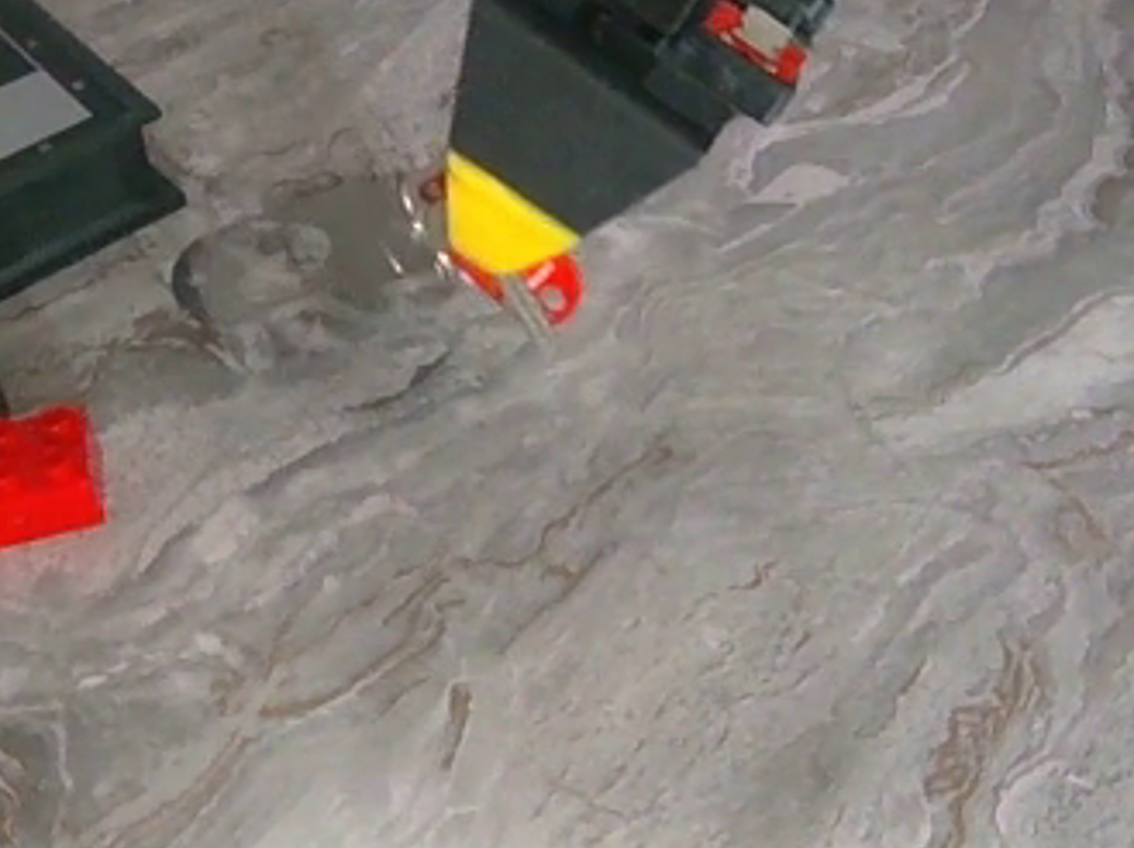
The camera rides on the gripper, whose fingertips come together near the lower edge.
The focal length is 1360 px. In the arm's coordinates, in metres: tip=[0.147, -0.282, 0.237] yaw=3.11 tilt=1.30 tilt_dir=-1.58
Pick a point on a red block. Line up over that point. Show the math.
Red block: pixel (1, 484)
Where the gripper would land: below the image
Offset right in the image ≈ -0.152 m
Offset up in the image ≈ 0.204 m
Image right, in the arm's axes = (cos(yaw), sin(yaw)) = (cos(3.11), sin(3.11)) = (-1.000, 0.032)
Image up, in the arm's axes = (-sin(yaw), cos(yaw)) = (-0.032, -1.000)
Move = offset right × image right + offset up × image up = -0.152 × (-1.000, 0.032) + 0.204 × (-0.032, -1.000) = (0.145, -0.209) m
New position = tip + move = (0.147, -0.282) + (0.145, -0.209) = (0.292, -0.491) m
Length of the move = √(0.145² + (-0.209)²) = 0.254 m
Lined up already (within 0.02 m)? 0.254 ≥ 0.02, so no
